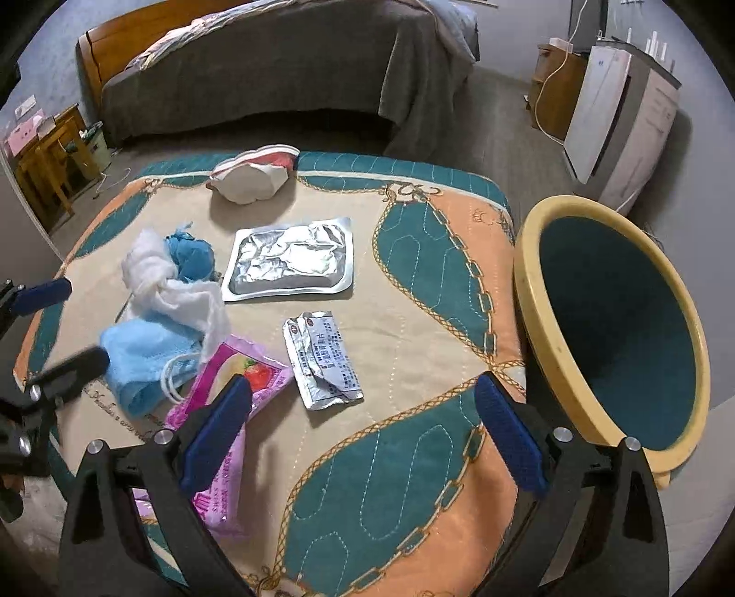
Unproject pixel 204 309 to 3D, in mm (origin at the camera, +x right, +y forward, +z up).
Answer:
(-94, 148, -5)

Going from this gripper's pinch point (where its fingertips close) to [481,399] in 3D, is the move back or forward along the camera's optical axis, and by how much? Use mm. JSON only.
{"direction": "back", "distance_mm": 26}

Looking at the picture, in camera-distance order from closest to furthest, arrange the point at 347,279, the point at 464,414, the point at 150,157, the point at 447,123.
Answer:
1. the point at 464,414
2. the point at 347,279
3. the point at 447,123
4. the point at 150,157

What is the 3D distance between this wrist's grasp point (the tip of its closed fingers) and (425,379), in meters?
0.035

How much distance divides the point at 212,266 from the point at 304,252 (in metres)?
0.071

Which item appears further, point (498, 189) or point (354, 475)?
point (498, 189)

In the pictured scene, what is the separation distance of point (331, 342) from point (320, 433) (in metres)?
0.050

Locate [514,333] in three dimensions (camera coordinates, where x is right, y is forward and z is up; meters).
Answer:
(0.093, 0.156, -0.020)

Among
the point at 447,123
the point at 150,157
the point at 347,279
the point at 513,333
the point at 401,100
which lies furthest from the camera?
the point at 150,157

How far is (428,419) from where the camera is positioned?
13.0 cm

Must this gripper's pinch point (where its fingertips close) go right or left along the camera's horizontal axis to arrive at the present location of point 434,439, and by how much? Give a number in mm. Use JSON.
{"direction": "right", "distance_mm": 34}

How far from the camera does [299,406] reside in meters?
0.140

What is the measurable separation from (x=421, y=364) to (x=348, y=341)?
0.140ft

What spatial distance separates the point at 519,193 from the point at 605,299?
525mm

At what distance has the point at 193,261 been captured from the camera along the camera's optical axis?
16.8 cm

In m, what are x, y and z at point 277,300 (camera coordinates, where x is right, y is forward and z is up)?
(-0.057, 0.180, 0.000)

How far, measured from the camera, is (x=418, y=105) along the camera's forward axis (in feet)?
1.755

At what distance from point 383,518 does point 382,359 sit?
8.5cm

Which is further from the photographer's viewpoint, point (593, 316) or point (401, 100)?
point (401, 100)

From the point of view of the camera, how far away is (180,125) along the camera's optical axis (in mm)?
843

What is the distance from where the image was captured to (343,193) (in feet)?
0.781

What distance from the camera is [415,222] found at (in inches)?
8.38

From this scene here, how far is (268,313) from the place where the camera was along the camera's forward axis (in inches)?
6.89

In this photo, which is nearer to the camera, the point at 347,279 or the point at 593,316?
the point at 347,279

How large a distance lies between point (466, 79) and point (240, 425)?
2504 millimetres

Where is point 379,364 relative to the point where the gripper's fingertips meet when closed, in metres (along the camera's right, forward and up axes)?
(0.008, 0.022, 0.002)

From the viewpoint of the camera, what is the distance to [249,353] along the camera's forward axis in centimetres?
14.5
